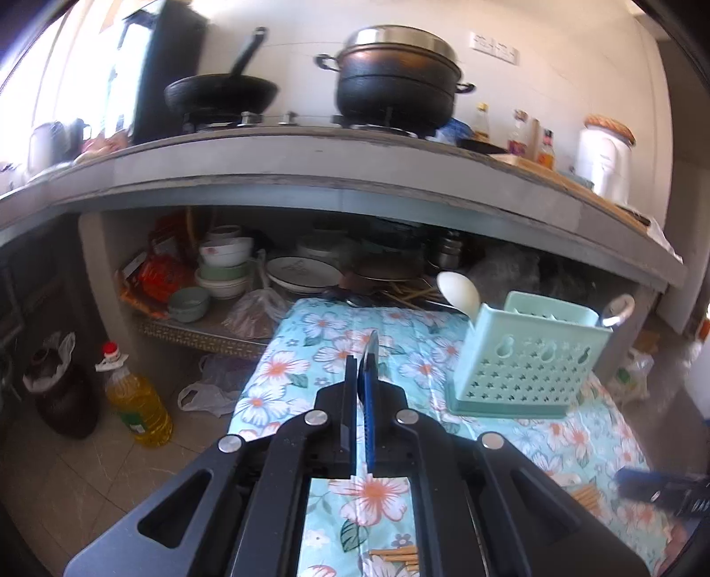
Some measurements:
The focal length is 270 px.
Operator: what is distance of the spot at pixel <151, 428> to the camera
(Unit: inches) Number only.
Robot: 21.8
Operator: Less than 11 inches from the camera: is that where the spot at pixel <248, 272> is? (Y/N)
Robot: N
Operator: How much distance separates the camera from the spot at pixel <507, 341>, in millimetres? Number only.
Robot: 243
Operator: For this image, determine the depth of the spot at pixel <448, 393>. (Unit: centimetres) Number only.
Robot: 31.8
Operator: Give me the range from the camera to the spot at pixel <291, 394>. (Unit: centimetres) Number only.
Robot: 28.5
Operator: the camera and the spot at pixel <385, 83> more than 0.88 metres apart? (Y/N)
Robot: N
